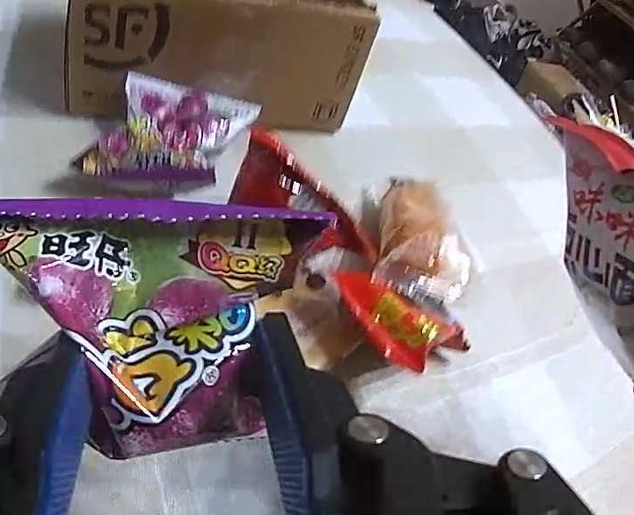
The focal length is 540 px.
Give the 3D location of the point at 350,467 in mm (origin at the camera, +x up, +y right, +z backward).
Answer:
(-31, 6, -76)

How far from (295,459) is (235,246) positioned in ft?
0.170

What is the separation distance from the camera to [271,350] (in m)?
0.104

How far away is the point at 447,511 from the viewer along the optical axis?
0.072 metres

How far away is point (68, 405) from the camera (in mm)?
82

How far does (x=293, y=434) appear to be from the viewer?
0.272 ft

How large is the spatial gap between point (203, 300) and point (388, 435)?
51 mm

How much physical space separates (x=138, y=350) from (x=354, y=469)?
5.2cm

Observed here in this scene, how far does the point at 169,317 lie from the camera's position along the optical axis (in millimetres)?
108

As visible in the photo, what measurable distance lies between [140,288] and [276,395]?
0.120ft

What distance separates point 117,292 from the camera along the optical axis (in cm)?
10.4

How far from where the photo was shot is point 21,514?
0.059 m

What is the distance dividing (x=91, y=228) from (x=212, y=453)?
0.396 ft

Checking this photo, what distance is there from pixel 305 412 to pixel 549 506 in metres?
0.042

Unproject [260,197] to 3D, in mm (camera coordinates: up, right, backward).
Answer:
(28, -26, -250)

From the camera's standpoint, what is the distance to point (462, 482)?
0.077m

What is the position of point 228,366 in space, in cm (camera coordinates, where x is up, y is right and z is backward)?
(-2.3, -1.8, -11.1)

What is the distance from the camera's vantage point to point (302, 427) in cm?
8.3
